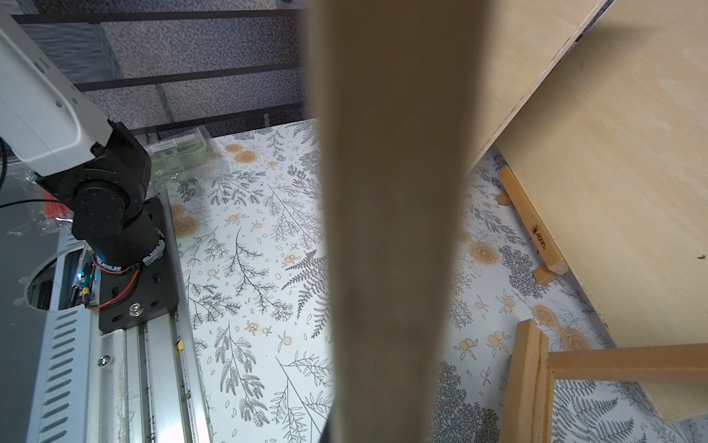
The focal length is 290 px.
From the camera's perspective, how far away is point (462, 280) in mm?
378

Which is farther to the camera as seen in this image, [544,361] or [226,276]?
[226,276]

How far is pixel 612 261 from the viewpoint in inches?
12.06

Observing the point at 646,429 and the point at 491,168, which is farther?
the point at 491,168

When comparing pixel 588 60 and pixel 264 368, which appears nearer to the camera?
pixel 264 368

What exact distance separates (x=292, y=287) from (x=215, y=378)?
0.113 metres

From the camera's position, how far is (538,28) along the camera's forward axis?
0.371 meters

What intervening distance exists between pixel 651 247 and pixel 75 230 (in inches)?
22.65

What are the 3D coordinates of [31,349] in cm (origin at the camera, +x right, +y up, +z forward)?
(-31.3, -11.5, 29.8)

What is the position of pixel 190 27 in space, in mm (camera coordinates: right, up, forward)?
(-286, 318, 521)

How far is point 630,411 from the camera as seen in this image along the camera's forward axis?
0.929 ft

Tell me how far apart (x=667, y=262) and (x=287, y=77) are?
0.677 meters

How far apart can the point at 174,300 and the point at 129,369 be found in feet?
0.226

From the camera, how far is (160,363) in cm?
29.7

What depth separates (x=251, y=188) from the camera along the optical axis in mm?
474

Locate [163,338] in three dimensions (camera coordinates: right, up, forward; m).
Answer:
(-0.198, -0.113, 0.313)

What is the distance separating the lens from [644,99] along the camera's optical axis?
331mm

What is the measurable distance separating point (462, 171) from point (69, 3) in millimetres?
655

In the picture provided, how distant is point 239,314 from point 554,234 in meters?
0.405

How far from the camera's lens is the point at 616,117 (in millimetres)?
352

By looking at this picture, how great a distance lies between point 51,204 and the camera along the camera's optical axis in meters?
0.417

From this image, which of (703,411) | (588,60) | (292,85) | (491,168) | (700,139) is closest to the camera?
(703,411)

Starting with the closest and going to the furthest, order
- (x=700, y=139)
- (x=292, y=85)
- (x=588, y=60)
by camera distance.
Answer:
(x=700, y=139)
(x=588, y=60)
(x=292, y=85)
